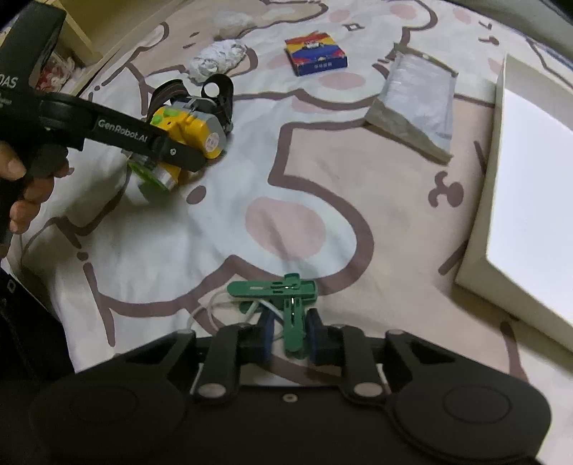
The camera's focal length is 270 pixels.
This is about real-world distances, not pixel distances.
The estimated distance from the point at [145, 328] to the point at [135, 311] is 2 cm.
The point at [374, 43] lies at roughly 26 cm from the camera.
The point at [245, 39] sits 32 cm from the camera.
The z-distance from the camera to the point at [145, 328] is 18 cm.
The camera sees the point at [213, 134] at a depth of 20 cm.
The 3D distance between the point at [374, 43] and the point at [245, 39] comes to 20 cm.
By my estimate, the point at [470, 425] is 4 cm from the camera.
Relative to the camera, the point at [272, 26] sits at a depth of 32 cm.
